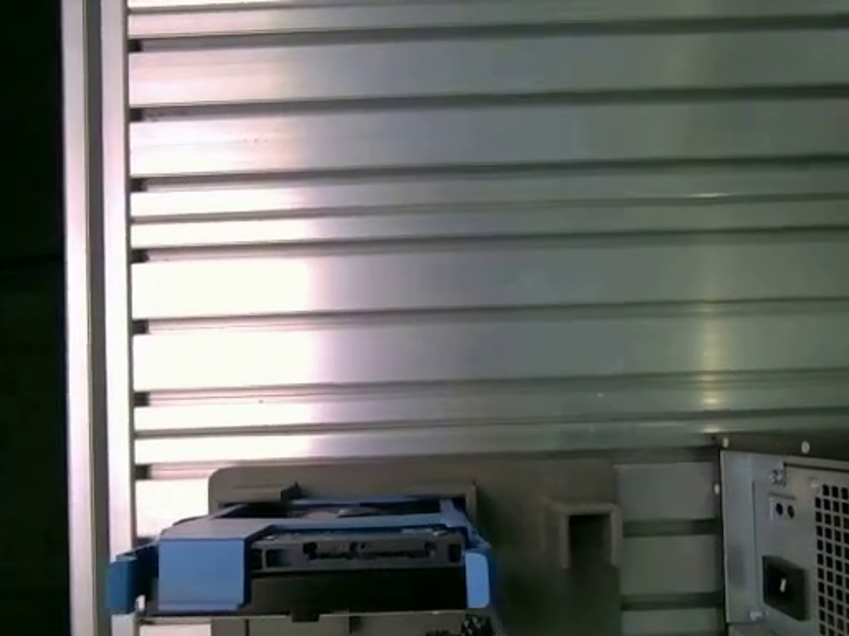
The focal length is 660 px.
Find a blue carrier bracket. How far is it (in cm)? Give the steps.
Position in the image: (293, 557)
Edge pixels: (113, 563), (491, 552)
Span in pixels = √((491 - 113)² + (563 - 552)²) = 378 px
Actual span ≈ 11.2 cm
Depth = focal length × actual span / span in pixels = 660 × 11.2 / 378 = 19.6 cm
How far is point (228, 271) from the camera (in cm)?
35.9
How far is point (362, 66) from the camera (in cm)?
36.0
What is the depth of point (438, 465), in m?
0.35
